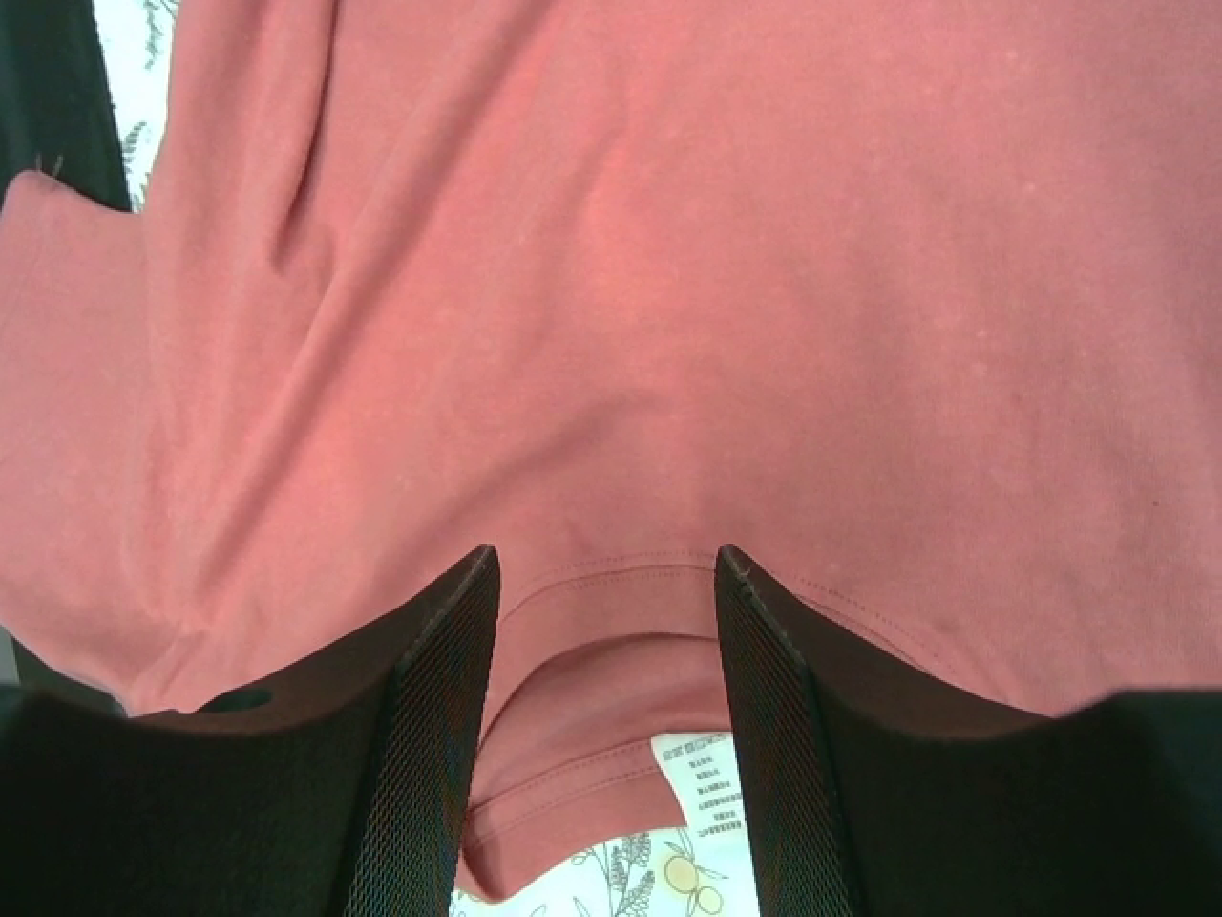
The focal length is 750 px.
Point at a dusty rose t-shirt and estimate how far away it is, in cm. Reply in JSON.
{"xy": [837, 287], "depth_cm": 20.2}
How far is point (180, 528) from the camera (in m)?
0.289
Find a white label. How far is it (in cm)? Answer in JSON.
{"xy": [697, 763], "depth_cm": 22.0}
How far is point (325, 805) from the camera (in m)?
0.061
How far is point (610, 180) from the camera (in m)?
0.224
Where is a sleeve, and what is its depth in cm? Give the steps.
Location: (73, 339)
Edge pixels: (85, 199), (85, 682)
Size in the image = 682 - 199 = 483 px
Physical size ≈ 19.3 cm
Distance = focal length * physical size / size in the image = 750 * 19.3 / 483 = 30.0 cm
